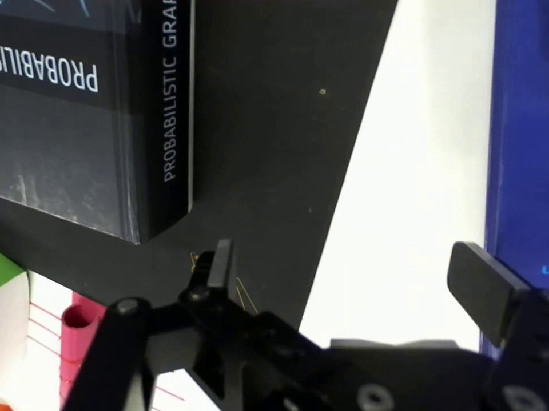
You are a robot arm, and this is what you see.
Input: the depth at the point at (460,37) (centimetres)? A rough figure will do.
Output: Roughly 15 centimetres.
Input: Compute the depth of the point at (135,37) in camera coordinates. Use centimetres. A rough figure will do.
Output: Roughly 15 centimetres.
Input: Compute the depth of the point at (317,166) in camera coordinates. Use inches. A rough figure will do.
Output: Roughly 8 inches.
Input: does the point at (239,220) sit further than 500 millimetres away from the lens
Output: No.
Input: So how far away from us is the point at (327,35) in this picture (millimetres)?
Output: Roughly 168 millimetres.
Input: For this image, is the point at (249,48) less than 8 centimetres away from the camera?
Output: No.
